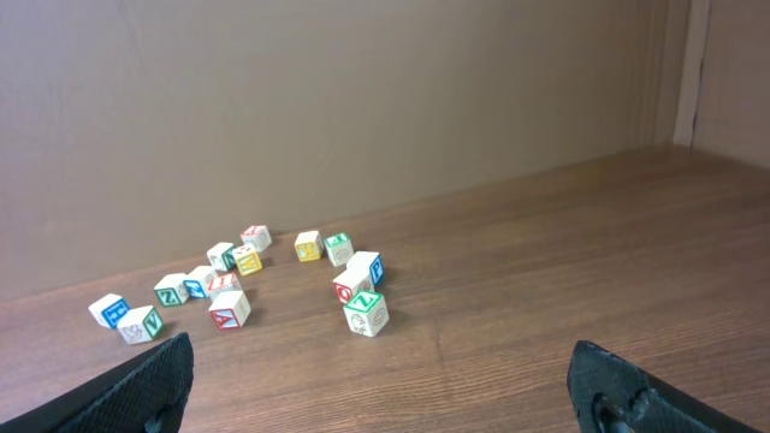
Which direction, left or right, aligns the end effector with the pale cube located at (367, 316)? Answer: Left
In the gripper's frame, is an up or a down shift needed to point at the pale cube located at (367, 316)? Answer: Down
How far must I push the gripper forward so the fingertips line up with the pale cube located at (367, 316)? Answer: 8.9 inches
